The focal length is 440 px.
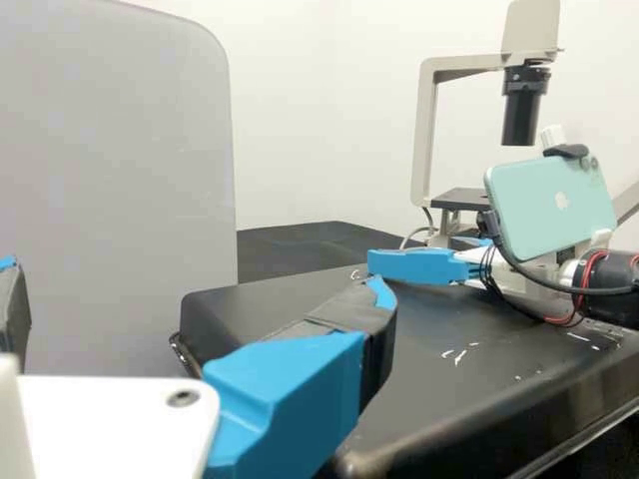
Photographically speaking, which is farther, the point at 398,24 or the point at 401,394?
the point at 398,24

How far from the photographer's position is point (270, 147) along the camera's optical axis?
1.31m

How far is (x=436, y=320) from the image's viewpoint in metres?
0.34

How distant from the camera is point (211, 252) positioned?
1.416 ft

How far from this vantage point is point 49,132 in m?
0.34

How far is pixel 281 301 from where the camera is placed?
369 mm

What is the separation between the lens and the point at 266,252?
1111 millimetres

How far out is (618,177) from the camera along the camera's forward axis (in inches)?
35.59

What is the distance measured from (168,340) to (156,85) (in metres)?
0.23

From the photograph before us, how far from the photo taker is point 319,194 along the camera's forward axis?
4.794 feet

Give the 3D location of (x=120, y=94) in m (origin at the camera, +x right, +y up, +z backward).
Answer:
(-0.157, 0.117, -0.360)

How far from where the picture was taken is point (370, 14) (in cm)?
128.3

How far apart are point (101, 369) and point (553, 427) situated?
0.35 meters

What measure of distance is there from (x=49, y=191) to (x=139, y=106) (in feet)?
0.32

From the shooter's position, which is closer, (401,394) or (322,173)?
(401,394)

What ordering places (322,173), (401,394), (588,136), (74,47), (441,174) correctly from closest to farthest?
(401,394) → (74,47) → (588,136) → (441,174) → (322,173)

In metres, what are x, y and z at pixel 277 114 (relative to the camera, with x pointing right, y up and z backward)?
(-0.117, 0.372, -1.309)

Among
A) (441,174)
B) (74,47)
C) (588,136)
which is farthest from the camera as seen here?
(441,174)

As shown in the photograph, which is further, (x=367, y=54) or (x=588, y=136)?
(x=367, y=54)

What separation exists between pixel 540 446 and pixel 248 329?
0.19m

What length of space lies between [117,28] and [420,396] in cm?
34.3

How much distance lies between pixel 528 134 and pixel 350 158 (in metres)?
0.83

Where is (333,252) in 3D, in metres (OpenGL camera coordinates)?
(0.042, -0.030, -1.120)
